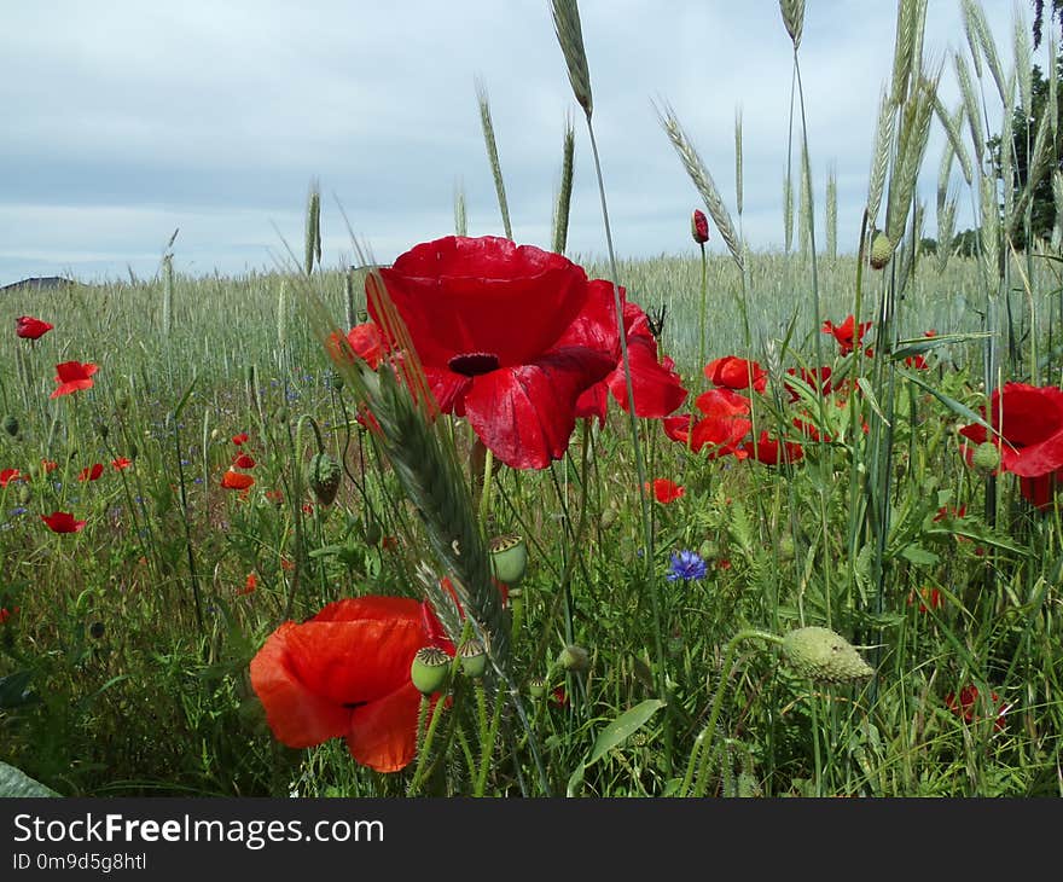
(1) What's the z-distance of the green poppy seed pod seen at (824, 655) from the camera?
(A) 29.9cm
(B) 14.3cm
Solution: A
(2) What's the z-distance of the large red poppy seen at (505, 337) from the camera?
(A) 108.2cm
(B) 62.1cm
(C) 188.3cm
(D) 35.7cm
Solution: D
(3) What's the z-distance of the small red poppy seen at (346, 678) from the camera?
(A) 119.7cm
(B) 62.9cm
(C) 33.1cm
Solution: C
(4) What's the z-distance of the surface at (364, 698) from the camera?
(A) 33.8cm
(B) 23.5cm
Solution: A
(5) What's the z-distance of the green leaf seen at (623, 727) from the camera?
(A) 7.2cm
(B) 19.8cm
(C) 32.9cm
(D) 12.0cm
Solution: C
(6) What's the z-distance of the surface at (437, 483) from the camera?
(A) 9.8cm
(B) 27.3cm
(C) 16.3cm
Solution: B
